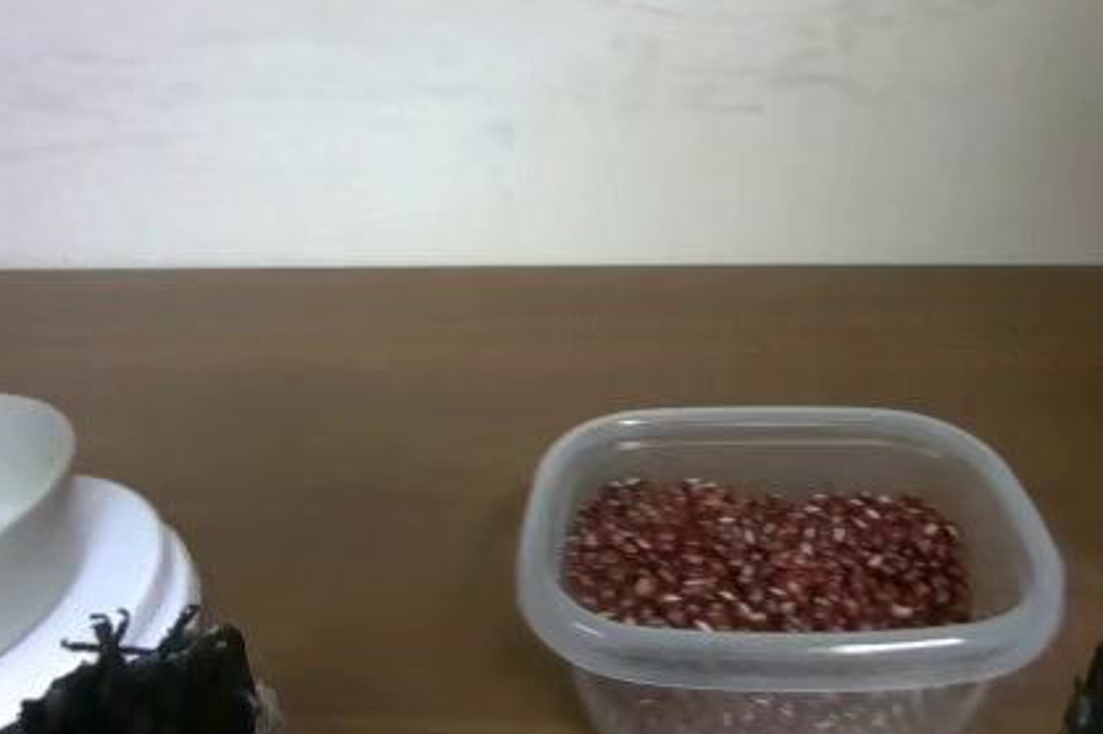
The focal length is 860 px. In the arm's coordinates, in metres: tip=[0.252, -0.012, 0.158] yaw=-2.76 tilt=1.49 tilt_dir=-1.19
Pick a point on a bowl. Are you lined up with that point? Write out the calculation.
Bowl: at (1, 569)
Going straight down, the gripper lands: below the picture
Gap right in the picture: about -0.197 m
Gap up in the picture: about 0.118 m
Picture right, in the arm's axes = (cos(yaw), sin(yaw)) = (cos(-2.76), sin(-2.76)) = (-0.928, -0.372)
Picture up, in the arm's axes = (-sin(yaw), cos(yaw)) = (0.372, -0.928)
Move = gap right * picture right + gap up * picture up = -0.197 * (-0.928, -0.372) + 0.118 * (0.372, -0.928) = (0.227, -0.036) m
Target = tip + move = (0.252, -0.012) + (0.227, -0.036) = (0.479, -0.048) m
Length of the move = sqrt(0.227^2 + (-0.036)^2) = 0.230 m
Lined up (within 0.02 m)? 0.230 >= 0.02, so no
